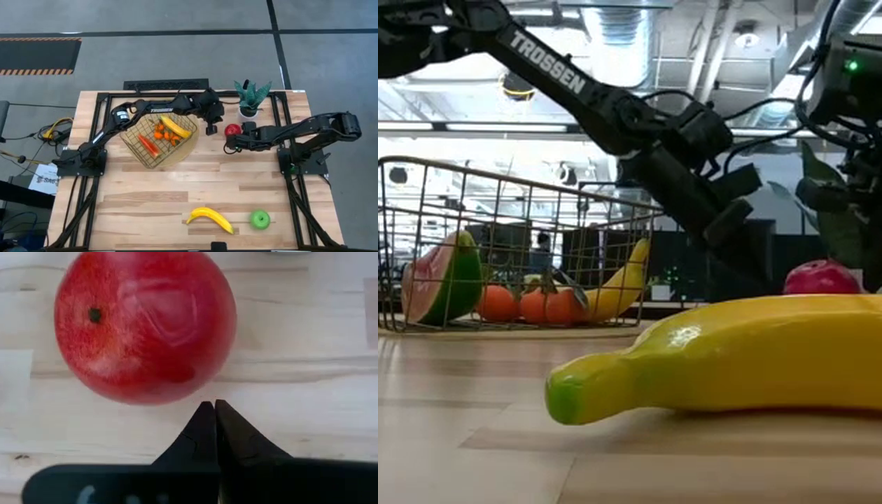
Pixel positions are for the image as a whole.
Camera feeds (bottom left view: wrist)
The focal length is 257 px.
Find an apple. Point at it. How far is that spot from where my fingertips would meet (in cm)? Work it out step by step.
Where the fingertips would meet: pixel (208, 412), depth ~ 10.9 cm
Apple: pixel (146, 316), depth ~ 9.1 cm
Forward = object depth - fingertip depth = 9.1 - 10.9 = -1.8 cm
Right of the fingertips ~ -2.4 cm
Down from the fingertips ~ -3.7 cm
Distance = sqrt(forward**2 + right**2 + down**2) = sqrt((-1.8)**2 + (-2.4)**2 + (-3.7)**2) = 4.8 cm
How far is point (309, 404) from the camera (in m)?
0.146
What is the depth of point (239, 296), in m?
0.161
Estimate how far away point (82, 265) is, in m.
0.101
